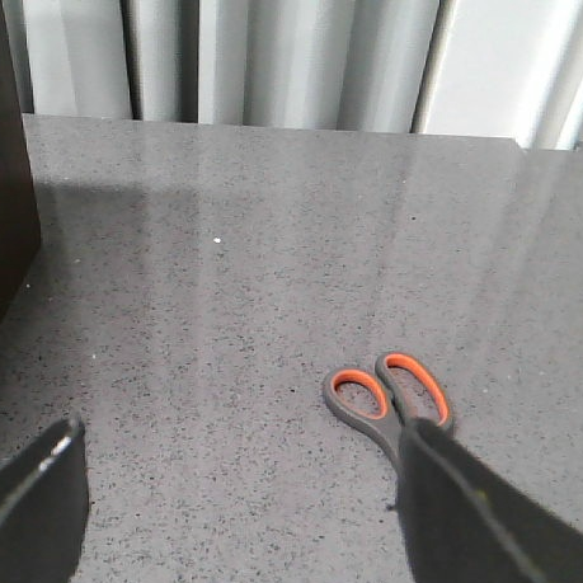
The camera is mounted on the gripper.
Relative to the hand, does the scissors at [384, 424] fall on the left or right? right
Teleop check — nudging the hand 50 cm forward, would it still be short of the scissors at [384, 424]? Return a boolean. false
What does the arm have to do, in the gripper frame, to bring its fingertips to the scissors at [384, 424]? 8.4 cm to the right, then 13.6 cm down, then 22.3 cm forward
